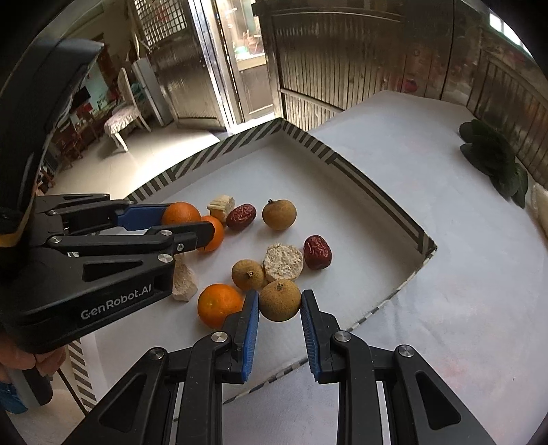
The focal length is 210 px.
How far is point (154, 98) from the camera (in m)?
1.694
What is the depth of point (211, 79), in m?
1.237
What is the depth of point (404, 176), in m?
0.205
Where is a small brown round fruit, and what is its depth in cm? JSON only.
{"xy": [280, 297], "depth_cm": 11.1}
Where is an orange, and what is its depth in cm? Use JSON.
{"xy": [219, 300], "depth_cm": 13.3}
